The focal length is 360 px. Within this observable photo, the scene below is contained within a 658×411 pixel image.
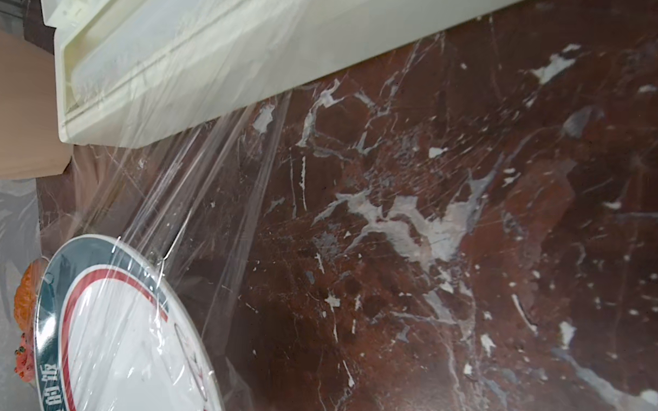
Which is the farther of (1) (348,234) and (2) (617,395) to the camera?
(1) (348,234)

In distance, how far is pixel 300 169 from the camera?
241 mm

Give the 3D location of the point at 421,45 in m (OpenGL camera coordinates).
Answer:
(0.042, 0.072, -0.203)

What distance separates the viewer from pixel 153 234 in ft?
1.112

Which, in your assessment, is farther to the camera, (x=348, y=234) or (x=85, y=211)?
(x=85, y=211)

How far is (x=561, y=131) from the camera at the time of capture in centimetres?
17.1

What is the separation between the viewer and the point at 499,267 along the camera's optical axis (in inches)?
7.09

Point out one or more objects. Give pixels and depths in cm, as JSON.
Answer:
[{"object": "plastic wrap", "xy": [195, 190], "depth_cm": 30.1}]

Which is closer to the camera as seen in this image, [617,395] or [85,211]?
[617,395]

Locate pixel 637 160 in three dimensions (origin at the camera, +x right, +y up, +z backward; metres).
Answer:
(0.107, 0.013, -0.159)

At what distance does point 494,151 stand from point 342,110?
0.272ft

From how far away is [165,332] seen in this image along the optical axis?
0.163 metres

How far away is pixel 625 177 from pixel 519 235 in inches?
1.46

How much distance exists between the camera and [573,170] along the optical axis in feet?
0.553

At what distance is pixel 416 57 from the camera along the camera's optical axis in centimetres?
20.4

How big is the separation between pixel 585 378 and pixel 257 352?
183 mm

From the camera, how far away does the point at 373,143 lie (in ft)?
0.704

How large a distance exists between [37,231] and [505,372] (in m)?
0.744
